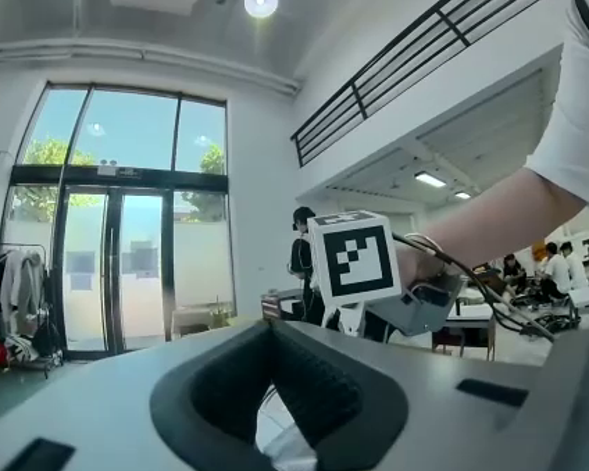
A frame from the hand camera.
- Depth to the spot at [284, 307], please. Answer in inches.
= 97.7
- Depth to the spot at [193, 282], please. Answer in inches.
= 123.2
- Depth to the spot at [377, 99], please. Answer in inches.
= 104.4
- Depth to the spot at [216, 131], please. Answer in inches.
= 146.1
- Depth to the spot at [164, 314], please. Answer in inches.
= 110.4
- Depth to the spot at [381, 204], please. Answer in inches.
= 208.3
